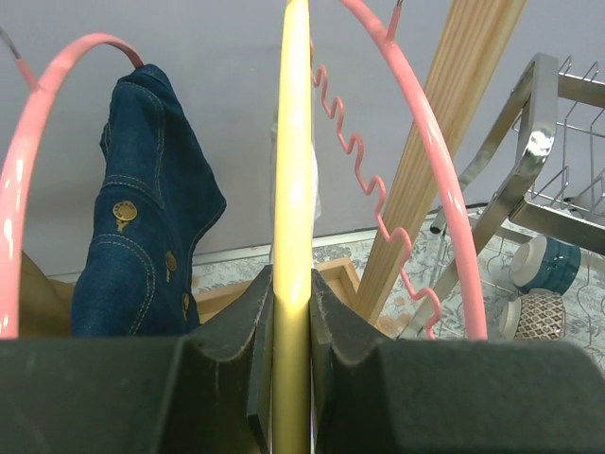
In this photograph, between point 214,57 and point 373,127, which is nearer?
point 214,57

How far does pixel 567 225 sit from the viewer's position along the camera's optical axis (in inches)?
12.82

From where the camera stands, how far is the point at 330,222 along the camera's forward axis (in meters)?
0.75

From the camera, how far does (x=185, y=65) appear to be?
0.45m

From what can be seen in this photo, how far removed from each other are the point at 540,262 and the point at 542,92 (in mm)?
342

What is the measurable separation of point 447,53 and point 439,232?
1.820 feet

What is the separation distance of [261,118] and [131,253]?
0.34 meters

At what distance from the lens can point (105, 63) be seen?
42.5 cm

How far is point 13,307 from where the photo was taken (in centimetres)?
14.0

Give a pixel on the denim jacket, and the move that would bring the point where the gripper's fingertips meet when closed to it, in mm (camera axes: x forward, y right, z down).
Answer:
(142, 218), offset (132, -115, -27)

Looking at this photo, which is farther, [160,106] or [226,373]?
[160,106]

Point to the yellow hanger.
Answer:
(294, 142)

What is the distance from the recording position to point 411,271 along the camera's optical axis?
2.321 feet

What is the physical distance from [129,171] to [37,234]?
16.71 inches

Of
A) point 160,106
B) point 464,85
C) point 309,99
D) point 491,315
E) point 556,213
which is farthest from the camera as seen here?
point 491,315

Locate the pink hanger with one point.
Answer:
(432,137)

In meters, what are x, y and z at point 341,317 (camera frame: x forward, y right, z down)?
(0.092, 0.012, 0.021)

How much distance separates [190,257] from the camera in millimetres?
497

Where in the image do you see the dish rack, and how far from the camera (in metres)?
(534, 142), 0.310 metres

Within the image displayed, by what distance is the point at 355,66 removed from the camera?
50.0cm

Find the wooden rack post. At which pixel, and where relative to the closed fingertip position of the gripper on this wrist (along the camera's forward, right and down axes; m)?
(454, 123), offset (0.124, 0.120, -0.097)

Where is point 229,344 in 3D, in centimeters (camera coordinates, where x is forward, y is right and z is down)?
(7.2, -1.3, 2.2)
